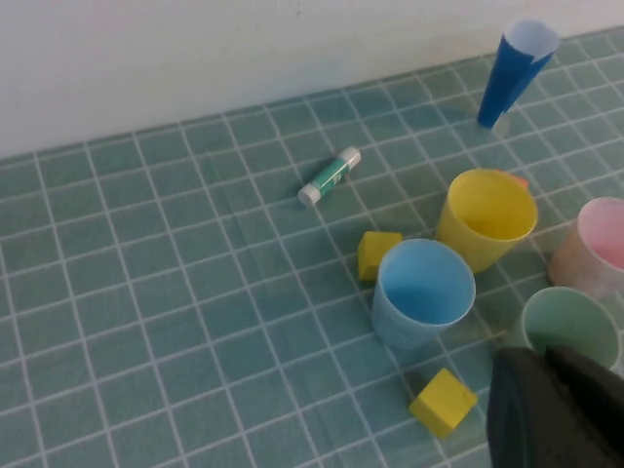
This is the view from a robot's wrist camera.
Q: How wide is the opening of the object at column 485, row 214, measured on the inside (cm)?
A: 7.0
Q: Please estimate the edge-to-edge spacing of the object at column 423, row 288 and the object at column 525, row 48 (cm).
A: 23.3
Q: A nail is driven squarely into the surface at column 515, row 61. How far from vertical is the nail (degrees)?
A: 88
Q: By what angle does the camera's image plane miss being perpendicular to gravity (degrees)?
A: 33
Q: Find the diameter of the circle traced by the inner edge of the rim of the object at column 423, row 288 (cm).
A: 7.0
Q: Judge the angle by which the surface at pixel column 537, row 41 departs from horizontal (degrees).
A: 33
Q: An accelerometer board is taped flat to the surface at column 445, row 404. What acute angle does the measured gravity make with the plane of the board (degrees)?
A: 88
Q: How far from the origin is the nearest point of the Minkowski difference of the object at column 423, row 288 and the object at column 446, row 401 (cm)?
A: 2.1
